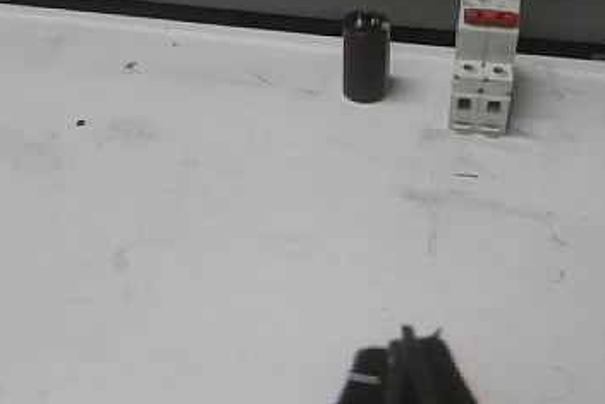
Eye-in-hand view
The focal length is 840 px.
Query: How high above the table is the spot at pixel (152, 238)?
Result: Measured up from the table, the spot at pixel (152, 238) is at 0.0 cm.
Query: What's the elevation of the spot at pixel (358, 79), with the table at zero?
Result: Relative to the table, the height of the spot at pixel (358, 79) is 1.7 cm.
